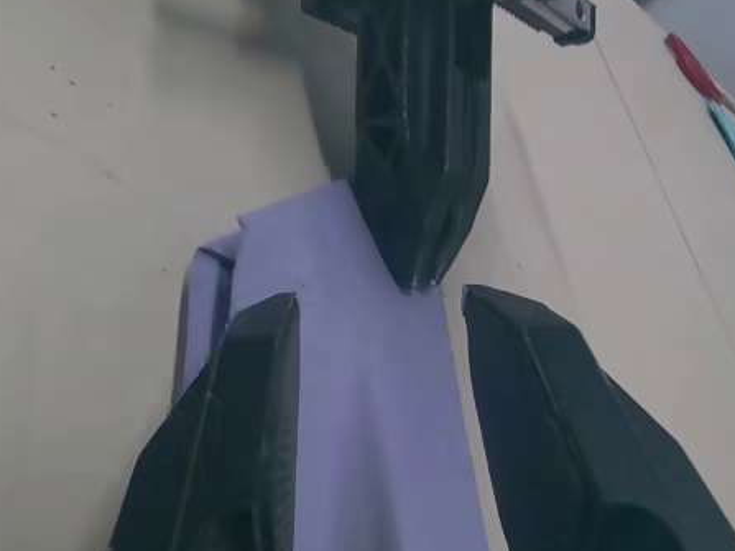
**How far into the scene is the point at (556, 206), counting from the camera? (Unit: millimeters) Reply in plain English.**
The distance from the camera to the point at (556, 206) is 252 millimetres.

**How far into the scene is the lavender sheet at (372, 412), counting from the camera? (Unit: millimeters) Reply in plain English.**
The distance from the camera to the lavender sheet at (372, 412) is 129 millimetres.

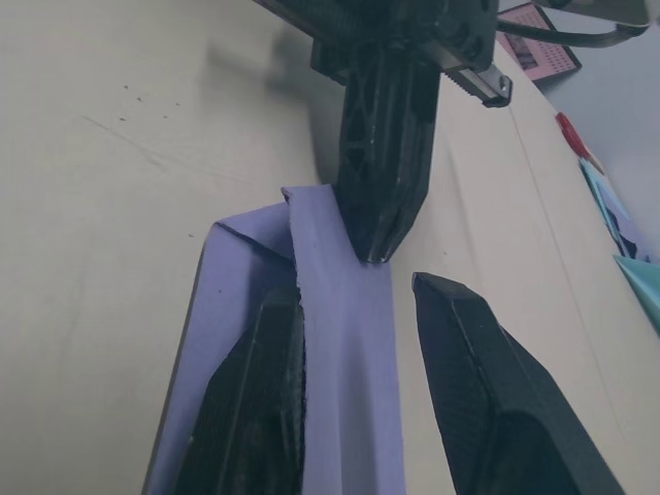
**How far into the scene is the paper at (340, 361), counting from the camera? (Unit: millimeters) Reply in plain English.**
The distance from the camera to the paper at (340, 361) is 116 millimetres.

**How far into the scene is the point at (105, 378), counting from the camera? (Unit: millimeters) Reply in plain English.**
The distance from the camera to the point at (105, 378) is 80 millimetres.

